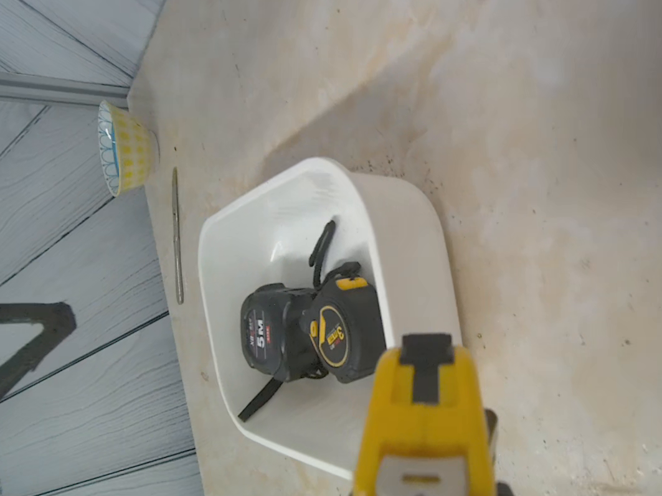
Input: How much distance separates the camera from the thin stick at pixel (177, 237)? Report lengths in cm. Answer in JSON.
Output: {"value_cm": 66.3}
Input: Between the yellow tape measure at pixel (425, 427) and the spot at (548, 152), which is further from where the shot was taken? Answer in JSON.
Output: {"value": "spot at (548, 152)"}
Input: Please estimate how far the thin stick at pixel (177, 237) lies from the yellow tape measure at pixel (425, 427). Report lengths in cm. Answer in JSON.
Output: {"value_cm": 64.0}
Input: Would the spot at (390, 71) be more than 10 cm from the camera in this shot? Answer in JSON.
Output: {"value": true}
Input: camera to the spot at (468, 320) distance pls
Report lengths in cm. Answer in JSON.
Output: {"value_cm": 23.1}
